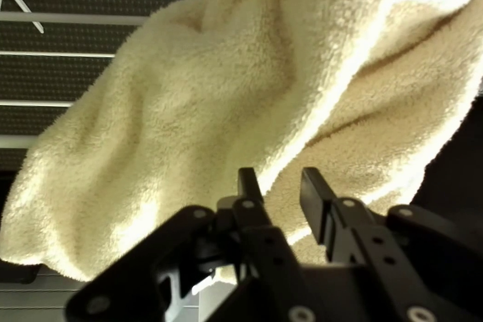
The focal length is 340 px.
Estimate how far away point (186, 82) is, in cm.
18.1
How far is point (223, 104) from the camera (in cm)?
18.2
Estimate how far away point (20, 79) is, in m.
1.231
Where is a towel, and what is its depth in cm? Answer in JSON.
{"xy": [277, 82], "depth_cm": 16.3}
